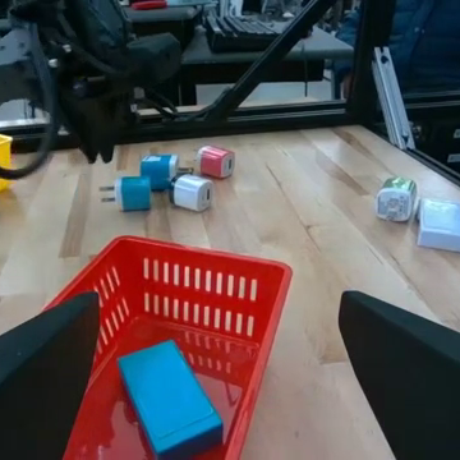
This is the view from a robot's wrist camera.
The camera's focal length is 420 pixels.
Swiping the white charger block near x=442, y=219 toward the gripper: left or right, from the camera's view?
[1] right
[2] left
[2]
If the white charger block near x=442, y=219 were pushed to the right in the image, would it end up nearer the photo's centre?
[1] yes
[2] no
[2]
